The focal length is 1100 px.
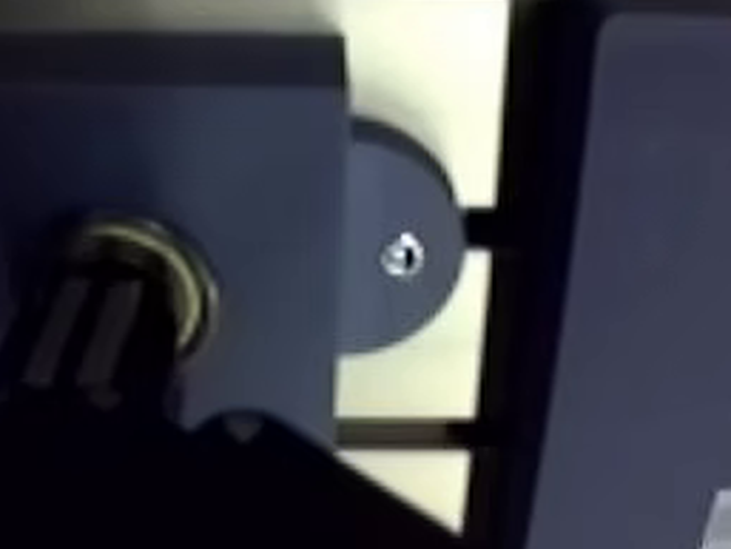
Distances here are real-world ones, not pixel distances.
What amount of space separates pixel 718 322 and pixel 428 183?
6.8cm

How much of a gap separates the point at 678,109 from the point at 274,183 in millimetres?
73

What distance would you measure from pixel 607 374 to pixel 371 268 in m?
0.06

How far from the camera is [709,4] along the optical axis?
0.15 m

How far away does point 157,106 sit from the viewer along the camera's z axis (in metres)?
0.16

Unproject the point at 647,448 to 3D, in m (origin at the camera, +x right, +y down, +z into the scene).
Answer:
(0.060, 0.037, 0.226)

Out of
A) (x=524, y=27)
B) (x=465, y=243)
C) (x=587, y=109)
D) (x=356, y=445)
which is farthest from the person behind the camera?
(x=356, y=445)

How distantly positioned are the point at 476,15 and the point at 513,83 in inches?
0.59

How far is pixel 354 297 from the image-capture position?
19.6cm

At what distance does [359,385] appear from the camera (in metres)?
0.22

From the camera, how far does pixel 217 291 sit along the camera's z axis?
0.573ft

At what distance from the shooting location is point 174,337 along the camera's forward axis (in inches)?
6.67

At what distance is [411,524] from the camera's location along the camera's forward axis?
0.371 ft

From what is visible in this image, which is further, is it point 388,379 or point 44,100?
point 388,379

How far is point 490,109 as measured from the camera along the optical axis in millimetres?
190

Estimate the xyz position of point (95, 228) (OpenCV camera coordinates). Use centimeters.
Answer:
(-4.2, -0.7, 16.8)

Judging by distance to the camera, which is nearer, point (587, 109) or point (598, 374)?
point (587, 109)

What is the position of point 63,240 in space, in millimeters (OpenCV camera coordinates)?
(-48, -5, 170)

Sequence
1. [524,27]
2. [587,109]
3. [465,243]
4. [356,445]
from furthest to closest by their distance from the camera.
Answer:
[356,445], [465,243], [524,27], [587,109]

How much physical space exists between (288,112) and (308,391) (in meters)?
0.05

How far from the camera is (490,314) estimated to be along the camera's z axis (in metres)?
0.21

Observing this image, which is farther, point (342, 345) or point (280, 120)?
point (342, 345)

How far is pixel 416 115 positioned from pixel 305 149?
3.1cm
